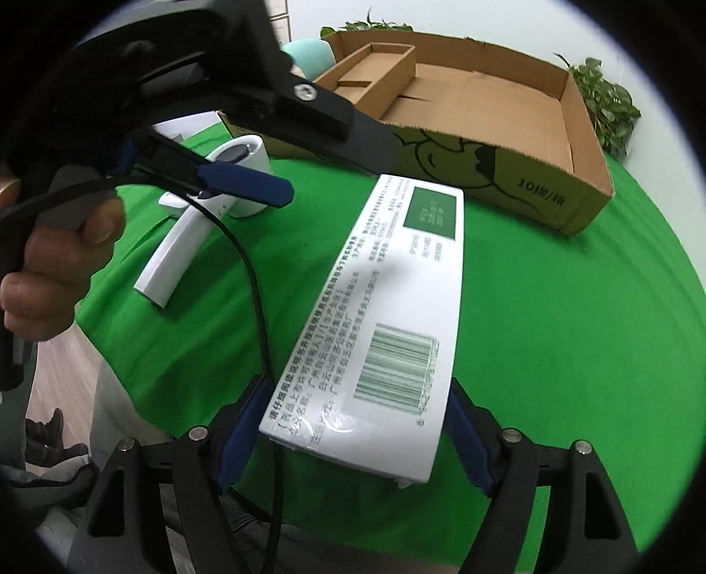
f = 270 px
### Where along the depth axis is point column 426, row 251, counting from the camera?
13.6 cm

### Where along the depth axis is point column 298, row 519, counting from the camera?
10.0 cm

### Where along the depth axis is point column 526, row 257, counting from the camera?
18.5 cm

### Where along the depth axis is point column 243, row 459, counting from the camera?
7.7 cm

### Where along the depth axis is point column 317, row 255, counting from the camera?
19.3 cm

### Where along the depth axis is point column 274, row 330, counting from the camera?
16.0 cm

